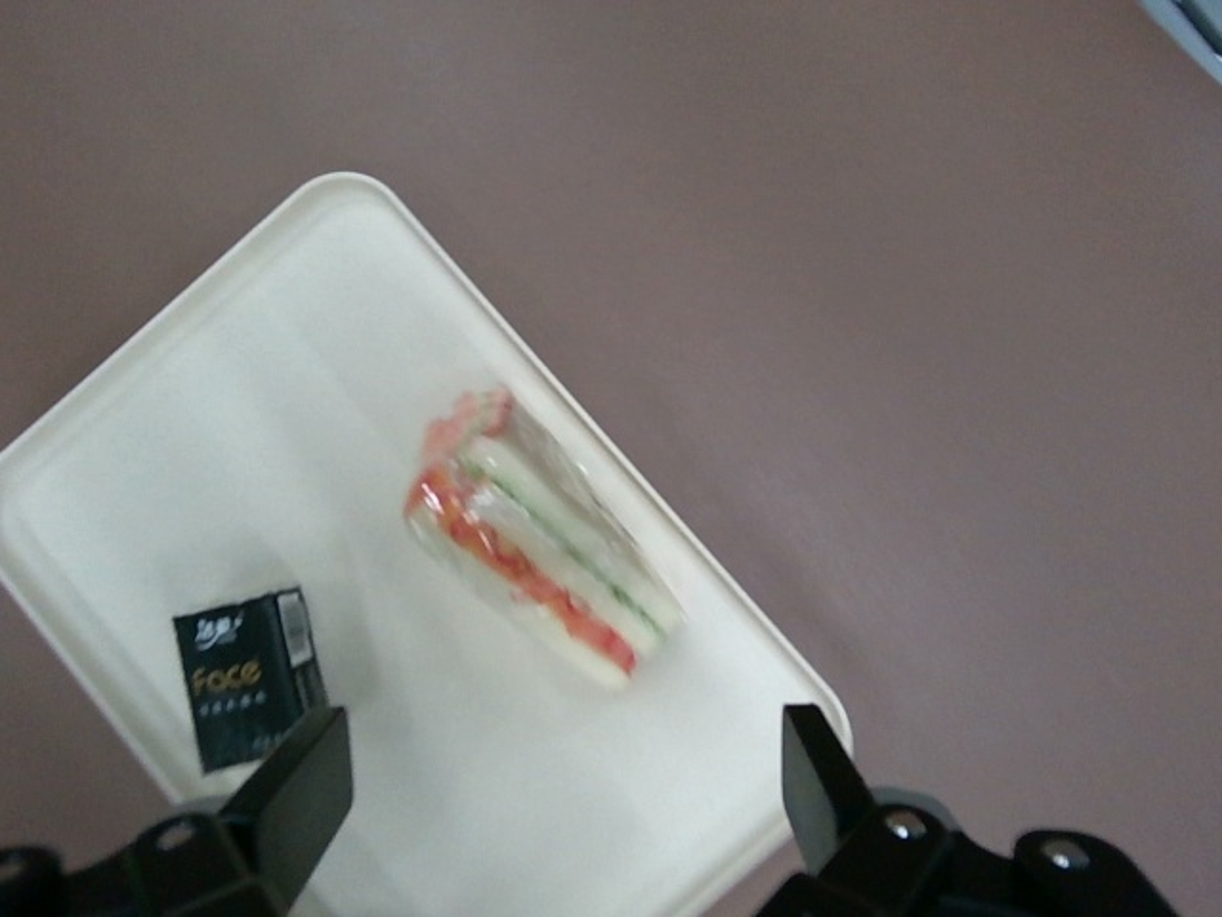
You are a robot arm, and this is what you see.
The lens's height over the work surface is 352 mm.
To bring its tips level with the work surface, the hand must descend 194 mm.
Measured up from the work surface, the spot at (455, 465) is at 85 mm.
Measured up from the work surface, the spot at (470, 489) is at 85 mm.
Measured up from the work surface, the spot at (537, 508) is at 71 mm.
